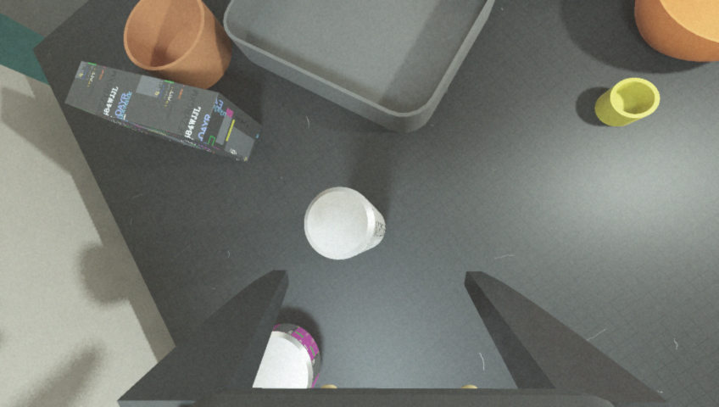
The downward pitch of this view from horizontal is 78°.
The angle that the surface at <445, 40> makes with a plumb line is 90°.
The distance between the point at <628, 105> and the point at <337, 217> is 35 centimetres.
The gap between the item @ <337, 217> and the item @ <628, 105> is 27 centimetres.
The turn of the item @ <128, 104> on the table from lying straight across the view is 17°.
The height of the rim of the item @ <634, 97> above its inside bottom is 2 centimetres.
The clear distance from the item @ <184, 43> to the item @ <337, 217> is 28 centimetres.
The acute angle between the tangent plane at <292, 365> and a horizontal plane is 0°.
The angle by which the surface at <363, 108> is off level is 90°.
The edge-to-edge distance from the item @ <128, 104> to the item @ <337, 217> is 16 centimetres.
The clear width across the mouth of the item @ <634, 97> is 4 centimetres.
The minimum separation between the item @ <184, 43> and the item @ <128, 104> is 2 centimetres.
